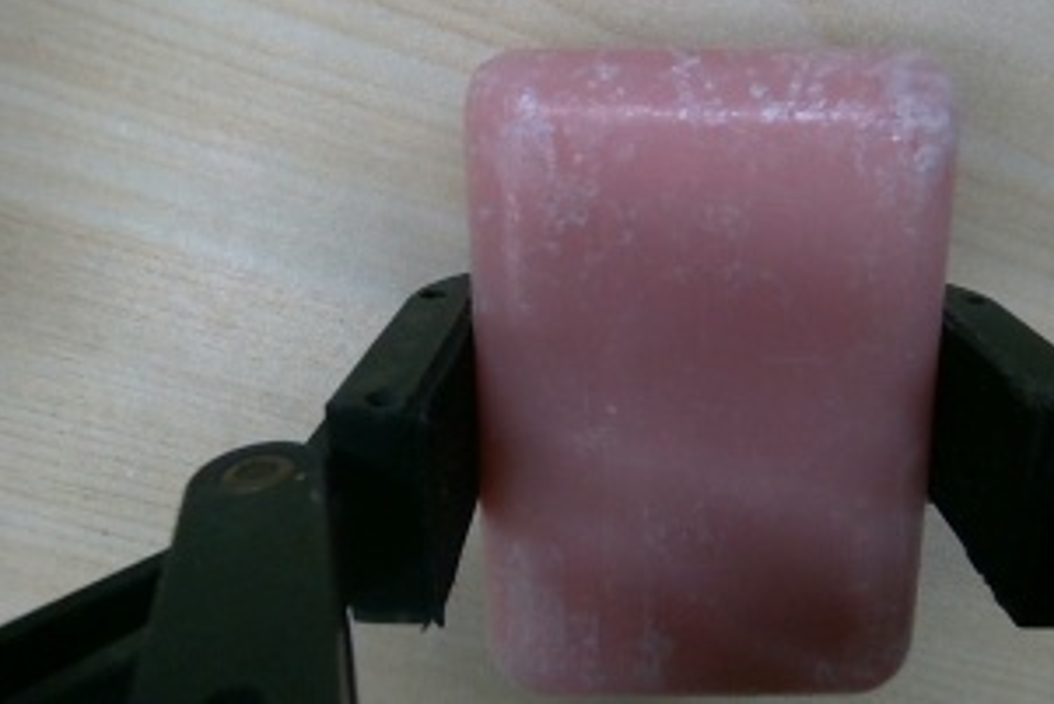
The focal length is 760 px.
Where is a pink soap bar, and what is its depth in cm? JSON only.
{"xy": [709, 187], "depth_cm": 7.1}
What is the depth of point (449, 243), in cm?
11.1
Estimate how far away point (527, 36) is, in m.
0.105
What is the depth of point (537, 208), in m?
0.073
